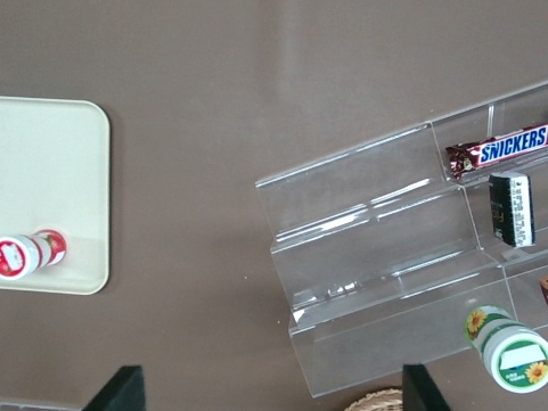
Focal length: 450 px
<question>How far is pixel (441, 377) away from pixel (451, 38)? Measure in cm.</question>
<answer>44.1 centimetres</answer>
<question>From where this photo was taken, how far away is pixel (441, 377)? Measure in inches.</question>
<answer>23.6 inches</answer>
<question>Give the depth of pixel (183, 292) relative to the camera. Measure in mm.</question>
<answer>614 millimetres</answer>
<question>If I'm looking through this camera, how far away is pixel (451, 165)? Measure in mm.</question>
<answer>509 millimetres</answer>
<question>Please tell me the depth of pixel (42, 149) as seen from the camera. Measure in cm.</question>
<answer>61.5 centimetres</answer>
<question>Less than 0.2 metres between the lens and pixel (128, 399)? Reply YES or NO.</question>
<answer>YES</answer>
